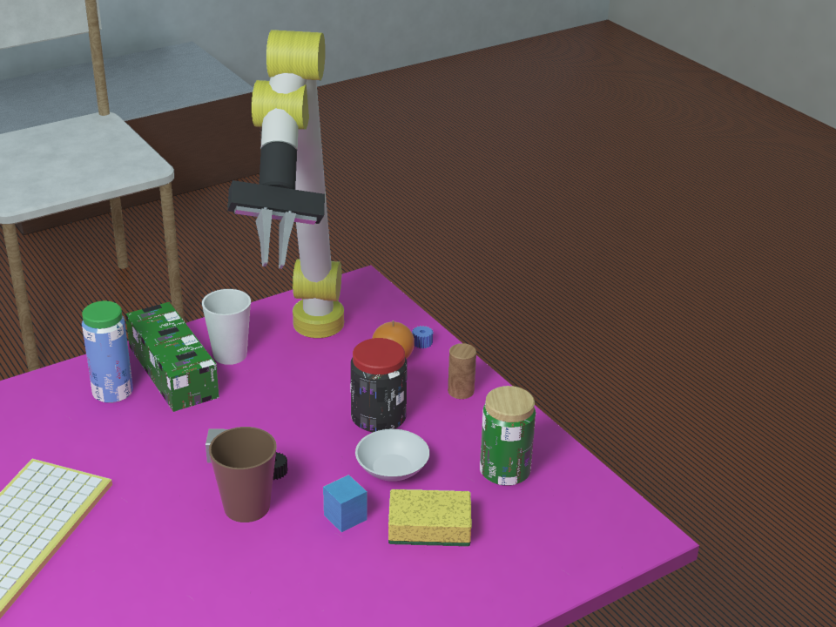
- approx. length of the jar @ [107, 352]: 0.16 m
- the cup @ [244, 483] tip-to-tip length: 0.13 m
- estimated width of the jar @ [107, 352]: 0.06 m
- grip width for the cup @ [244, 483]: 0.08 m
